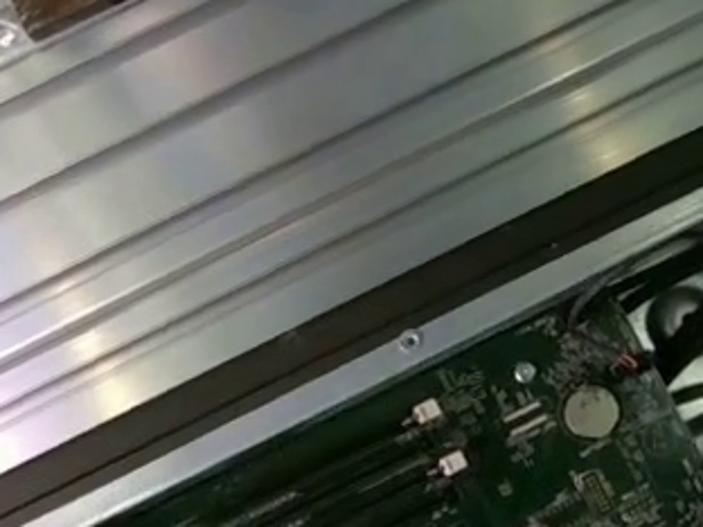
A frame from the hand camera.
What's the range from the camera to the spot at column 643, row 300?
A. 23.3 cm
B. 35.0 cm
B
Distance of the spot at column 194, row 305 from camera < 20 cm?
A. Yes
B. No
B
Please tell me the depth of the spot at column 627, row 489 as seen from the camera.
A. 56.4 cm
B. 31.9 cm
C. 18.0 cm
B
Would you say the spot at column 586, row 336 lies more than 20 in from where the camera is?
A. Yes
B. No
B
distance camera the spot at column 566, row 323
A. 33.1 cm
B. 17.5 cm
A
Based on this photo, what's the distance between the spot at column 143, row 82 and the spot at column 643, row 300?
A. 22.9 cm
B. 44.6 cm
A
